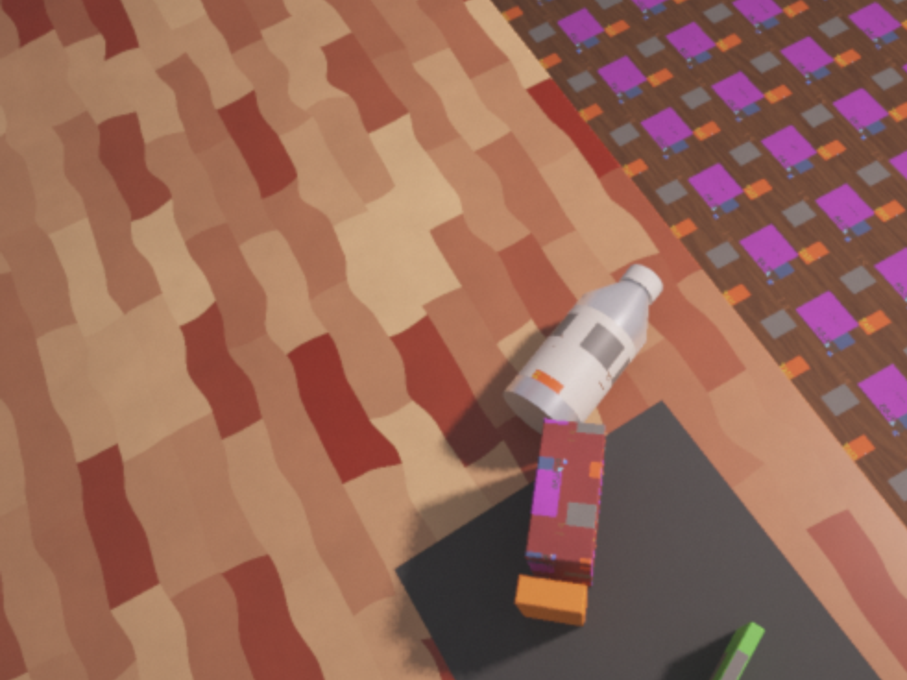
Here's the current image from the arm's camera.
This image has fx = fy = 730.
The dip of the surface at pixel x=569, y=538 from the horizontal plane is 0 deg.
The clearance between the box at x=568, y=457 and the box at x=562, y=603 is 9 millimeters.
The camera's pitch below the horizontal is 61 deg.
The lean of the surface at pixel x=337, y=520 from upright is 90 deg.
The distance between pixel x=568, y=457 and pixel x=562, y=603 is 86 millimeters.
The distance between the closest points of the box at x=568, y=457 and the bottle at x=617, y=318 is 8 millimeters.
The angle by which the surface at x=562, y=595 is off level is 0 deg.
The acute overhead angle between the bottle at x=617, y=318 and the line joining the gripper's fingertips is 53 deg.
